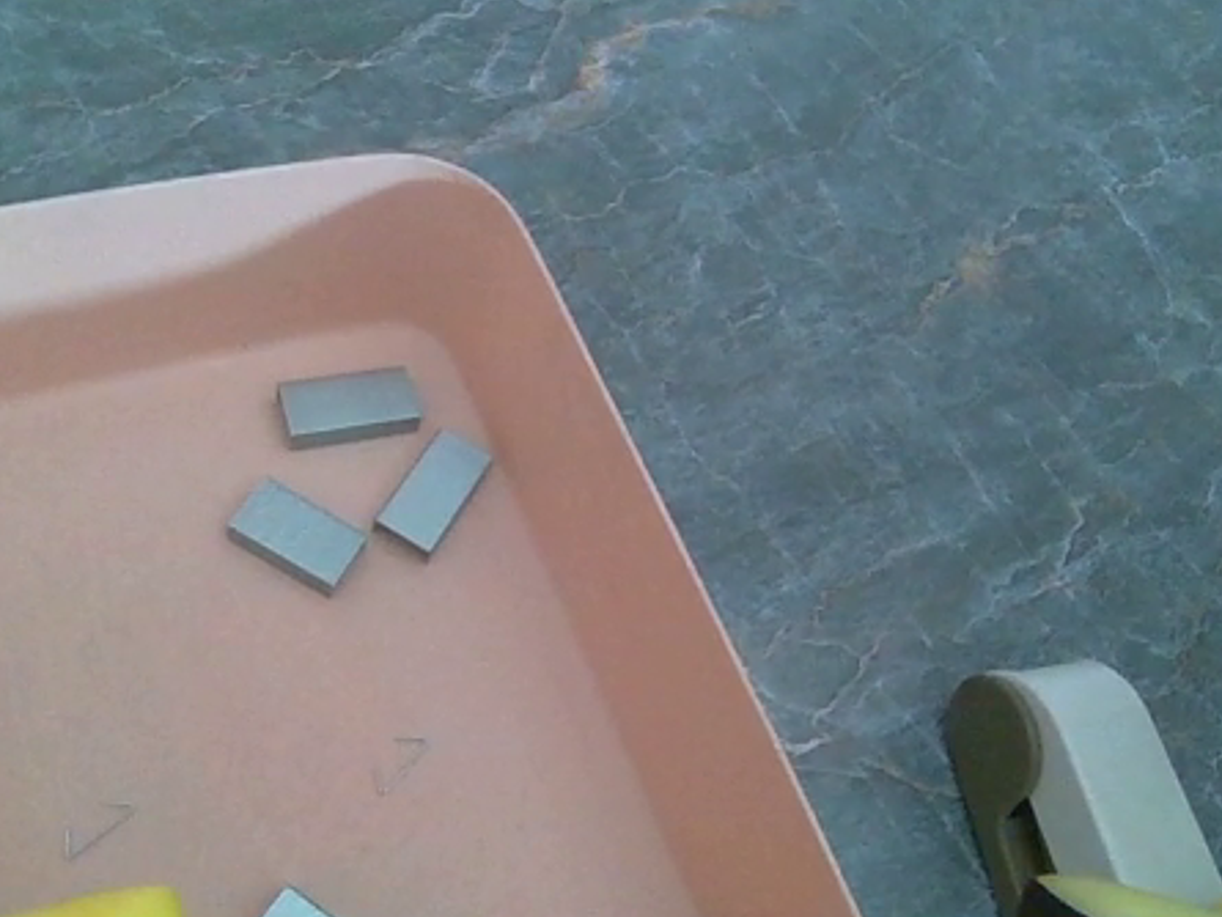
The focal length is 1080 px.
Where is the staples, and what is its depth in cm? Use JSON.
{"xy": [350, 404], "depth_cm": 21.6}
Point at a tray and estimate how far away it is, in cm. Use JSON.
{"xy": [668, 646], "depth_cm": 18.6}
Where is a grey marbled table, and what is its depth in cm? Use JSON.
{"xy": [1039, 207], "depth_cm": 30.5}
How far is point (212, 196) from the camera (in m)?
0.187
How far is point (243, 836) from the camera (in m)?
0.183
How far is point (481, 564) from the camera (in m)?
0.215
